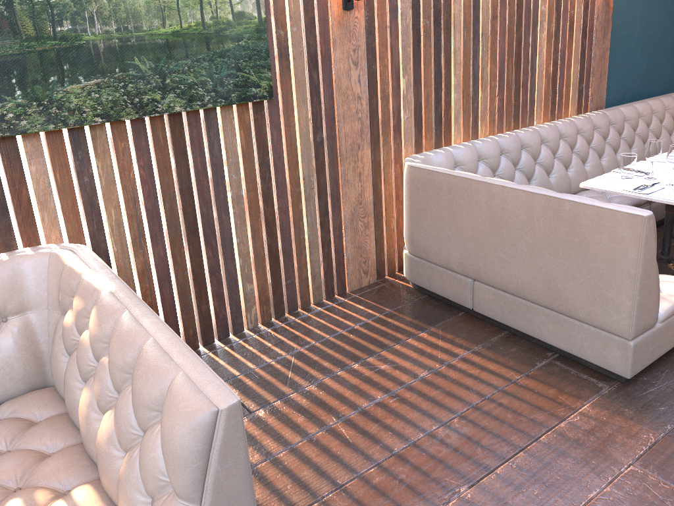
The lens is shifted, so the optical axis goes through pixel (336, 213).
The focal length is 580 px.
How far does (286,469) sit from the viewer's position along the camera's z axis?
2384 millimetres

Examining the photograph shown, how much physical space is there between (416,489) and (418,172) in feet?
6.20

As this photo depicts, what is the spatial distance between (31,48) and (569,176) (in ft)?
12.7

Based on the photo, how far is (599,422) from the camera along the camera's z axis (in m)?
2.53

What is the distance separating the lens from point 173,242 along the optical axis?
10.2 ft

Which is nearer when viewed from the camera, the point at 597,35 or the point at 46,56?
the point at 46,56

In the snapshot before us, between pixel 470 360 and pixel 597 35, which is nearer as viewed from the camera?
pixel 470 360

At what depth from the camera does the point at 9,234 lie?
8.64 ft

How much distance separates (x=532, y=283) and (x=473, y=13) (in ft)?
6.67

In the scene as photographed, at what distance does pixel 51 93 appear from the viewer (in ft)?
8.37

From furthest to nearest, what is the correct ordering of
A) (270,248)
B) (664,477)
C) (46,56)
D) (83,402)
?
(270,248)
(46,56)
(664,477)
(83,402)

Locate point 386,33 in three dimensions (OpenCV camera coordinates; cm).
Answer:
(31, -113, 365)

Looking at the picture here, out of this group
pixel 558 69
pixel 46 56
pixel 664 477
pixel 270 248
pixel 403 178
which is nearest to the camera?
pixel 664 477

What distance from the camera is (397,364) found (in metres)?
3.07

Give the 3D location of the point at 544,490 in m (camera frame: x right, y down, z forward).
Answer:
(0.78, 1.04, 2.19)

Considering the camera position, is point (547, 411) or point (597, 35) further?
point (597, 35)

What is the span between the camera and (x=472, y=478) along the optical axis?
2273mm

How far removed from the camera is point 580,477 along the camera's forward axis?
7.35 ft

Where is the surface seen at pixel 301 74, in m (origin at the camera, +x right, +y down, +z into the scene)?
(-0.20, -0.80, 3.35)

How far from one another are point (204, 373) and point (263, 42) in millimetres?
2045

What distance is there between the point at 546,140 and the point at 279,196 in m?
2.30

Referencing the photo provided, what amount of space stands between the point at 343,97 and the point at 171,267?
1.42 meters

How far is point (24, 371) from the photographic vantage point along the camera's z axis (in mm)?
2470
